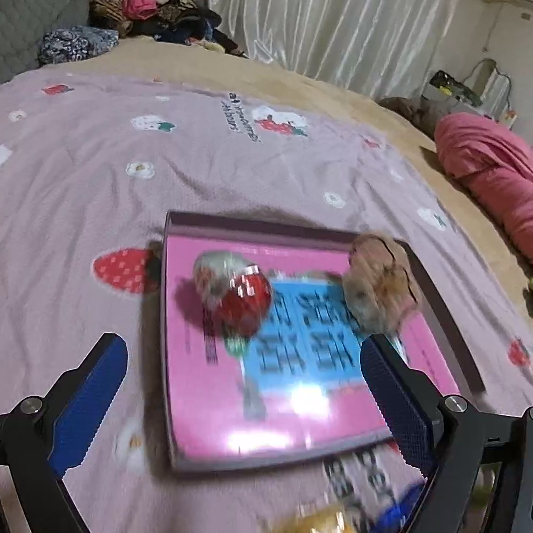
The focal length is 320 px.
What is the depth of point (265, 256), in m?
0.338
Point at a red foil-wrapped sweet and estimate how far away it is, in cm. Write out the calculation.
Pixel: (232, 287)
Endpoints: (198, 258), (266, 314)
Apparent size = sqrt((266 - 198)^2 + (314 - 258)^2) = 88 px
Real size: about 7.0 cm
Distance from the camera = focal length * real size / apparent size = 320 * 7.0 / 88 = 25.5 cm
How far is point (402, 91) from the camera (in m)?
2.559
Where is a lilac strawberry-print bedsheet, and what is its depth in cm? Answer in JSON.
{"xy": [6, 245], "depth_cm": 23.8}
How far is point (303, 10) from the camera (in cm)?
189.6
